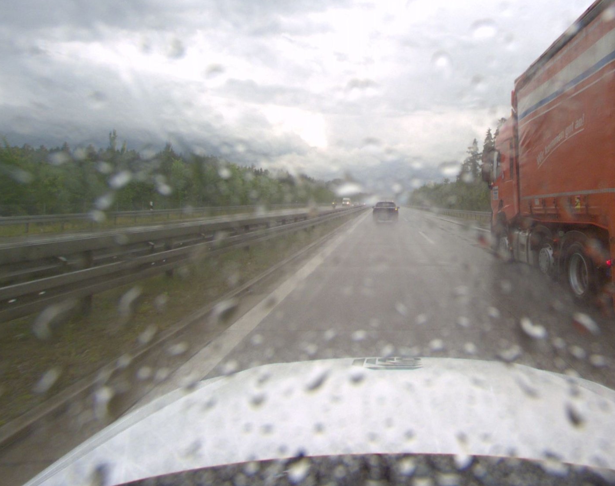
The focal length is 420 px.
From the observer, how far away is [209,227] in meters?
9.08

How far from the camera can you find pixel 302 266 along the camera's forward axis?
9.92m

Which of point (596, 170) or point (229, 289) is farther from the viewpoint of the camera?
point (229, 289)

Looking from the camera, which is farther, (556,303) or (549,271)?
(549,271)

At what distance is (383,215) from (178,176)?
2321 centimetres

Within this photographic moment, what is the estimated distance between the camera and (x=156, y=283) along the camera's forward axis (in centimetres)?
769

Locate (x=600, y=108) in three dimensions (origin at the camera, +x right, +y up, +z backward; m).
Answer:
(3.70, 1.66, -4.60)

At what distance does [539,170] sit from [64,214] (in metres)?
27.3

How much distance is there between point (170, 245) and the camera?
7858 mm

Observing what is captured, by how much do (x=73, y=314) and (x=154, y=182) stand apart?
1306 inches

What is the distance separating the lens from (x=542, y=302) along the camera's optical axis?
5.76 metres

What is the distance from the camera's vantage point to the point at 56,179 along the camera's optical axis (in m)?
26.9

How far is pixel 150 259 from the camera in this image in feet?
25.9

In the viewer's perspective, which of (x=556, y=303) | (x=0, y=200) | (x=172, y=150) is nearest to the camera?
(x=556, y=303)

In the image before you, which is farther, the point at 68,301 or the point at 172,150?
the point at 172,150

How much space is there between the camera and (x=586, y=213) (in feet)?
16.7

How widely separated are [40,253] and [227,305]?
270 cm

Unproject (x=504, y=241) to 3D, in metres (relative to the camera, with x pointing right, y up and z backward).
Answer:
(4.68, 0.03, -9.31)

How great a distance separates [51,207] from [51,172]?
2052mm

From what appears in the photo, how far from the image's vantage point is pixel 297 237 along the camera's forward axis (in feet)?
54.8

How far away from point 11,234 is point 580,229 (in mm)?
21038

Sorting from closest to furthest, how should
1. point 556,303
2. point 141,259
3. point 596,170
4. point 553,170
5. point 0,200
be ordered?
point 596,170
point 556,303
point 553,170
point 141,259
point 0,200

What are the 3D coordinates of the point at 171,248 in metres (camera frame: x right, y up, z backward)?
(-2.20, -0.03, -7.75)
